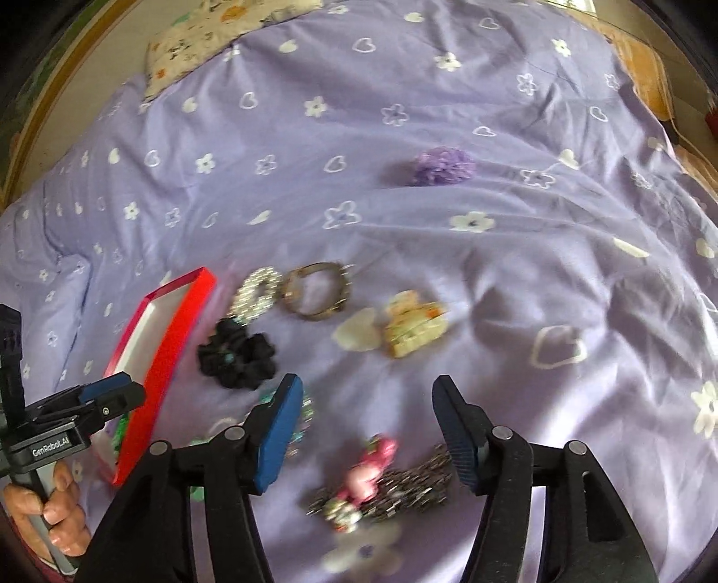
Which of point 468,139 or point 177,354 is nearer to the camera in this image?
point 177,354

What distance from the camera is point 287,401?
0.096 meters

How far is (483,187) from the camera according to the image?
0.263 meters

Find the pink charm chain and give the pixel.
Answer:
(372, 470)

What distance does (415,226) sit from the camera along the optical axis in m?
0.244

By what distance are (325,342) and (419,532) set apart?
14.6 centimetres

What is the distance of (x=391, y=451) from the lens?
13.0 cm

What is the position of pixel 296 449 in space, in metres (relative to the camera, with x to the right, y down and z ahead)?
(-0.043, 0.090, 0.156)

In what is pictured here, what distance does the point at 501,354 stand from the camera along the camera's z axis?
15.1cm

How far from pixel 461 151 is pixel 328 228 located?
0.178 metres

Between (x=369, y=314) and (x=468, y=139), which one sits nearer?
(x=369, y=314)

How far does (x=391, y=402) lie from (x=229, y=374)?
129mm

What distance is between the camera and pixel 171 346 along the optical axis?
24.6 centimetres

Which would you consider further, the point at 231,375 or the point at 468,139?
the point at 468,139

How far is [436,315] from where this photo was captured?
16.4 cm

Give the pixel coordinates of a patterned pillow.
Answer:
(197,40)

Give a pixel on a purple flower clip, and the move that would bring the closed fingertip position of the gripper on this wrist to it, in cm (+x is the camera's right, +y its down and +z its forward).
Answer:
[444,165], offset (8.6, -19.3, 13.8)

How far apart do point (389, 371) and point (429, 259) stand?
9.4 cm

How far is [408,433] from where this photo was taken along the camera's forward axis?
142 mm

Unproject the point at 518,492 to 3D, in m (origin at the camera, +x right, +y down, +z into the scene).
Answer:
(0.038, 0.045, 0.049)
